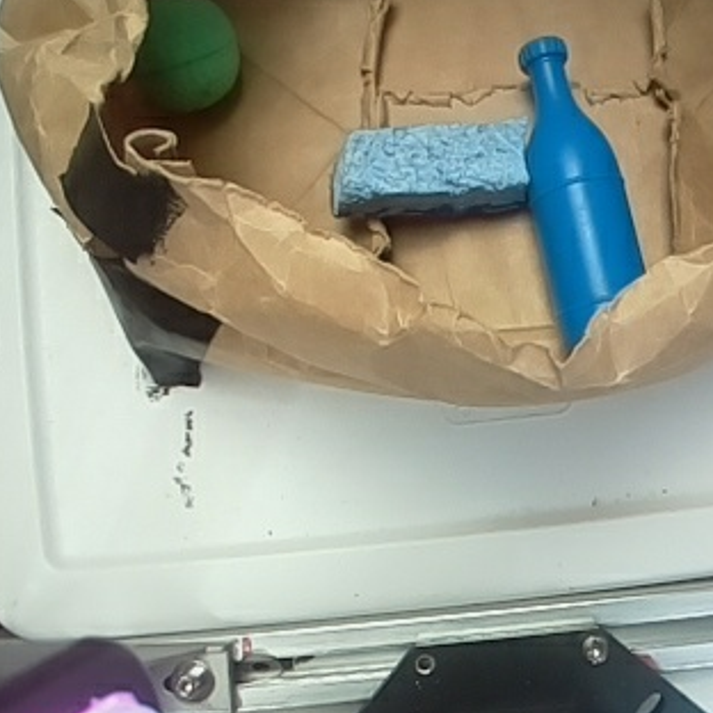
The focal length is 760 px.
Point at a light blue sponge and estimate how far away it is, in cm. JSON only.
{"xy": [433, 170], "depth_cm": 25.2}
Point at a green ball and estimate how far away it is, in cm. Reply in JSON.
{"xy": [188, 53], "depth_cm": 26.3}
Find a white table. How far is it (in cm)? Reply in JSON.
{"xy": [485, 501], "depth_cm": 27.8}
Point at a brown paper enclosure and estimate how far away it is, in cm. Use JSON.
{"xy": [302, 307], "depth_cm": 16.4}
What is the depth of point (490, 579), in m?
0.276
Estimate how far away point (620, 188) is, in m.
0.258
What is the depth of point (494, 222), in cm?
28.0
